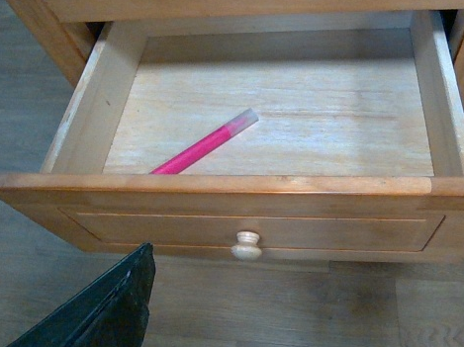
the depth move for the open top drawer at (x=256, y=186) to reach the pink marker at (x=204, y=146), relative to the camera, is farther
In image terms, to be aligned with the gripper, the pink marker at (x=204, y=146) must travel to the right.
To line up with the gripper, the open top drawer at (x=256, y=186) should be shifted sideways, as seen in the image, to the right.
